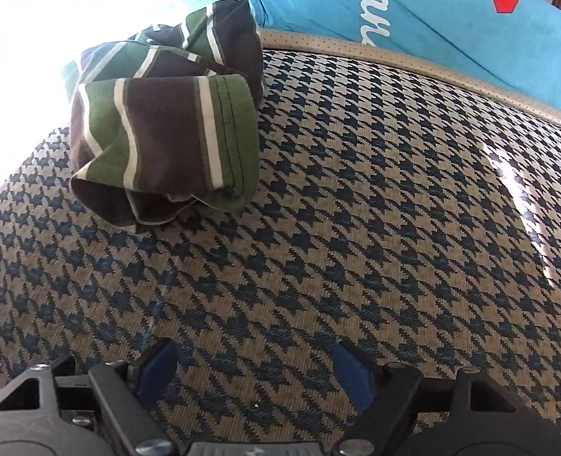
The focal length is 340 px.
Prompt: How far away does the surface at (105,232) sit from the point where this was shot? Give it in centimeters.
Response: The depth is 21.7 cm.

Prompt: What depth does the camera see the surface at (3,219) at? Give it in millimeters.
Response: About 219 mm.

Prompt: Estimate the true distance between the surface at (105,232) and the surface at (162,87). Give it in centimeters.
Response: Estimated: 10.8 cm.

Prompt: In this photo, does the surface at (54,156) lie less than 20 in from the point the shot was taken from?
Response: yes

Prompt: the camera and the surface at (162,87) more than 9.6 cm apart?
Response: yes

